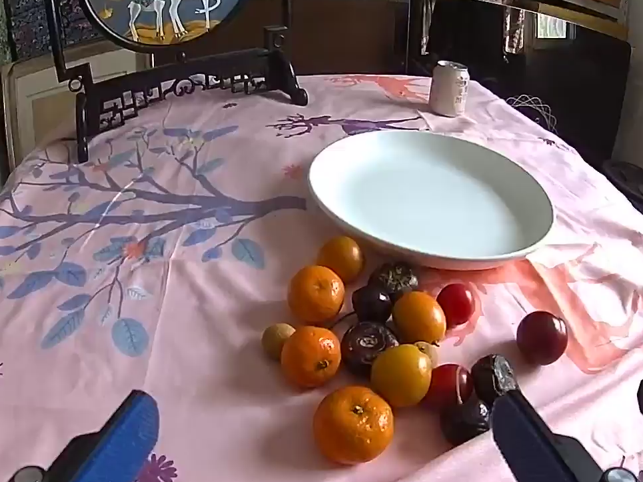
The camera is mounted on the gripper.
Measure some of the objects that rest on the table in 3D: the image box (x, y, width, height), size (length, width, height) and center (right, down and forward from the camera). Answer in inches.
yellow round fruit: [370, 345, 62, 63]; [1.2, 1.2, 1.5]; [1.8, 3.3, 9.0] in
red tomato: [422, 364, 50, 45]; [1.1, 0.9, 0.9]; [3.0, 3.6, 9.2] in
red tomato: [516, 311, 52, 54]; [1.5, 1.0, 1.2]; [6.1, 2.8, 10.1] in
red tomato: [436, 282, 38, 47]; [1.0, 0.8, 1.0]; [3.8, 1.9, 11.4] in

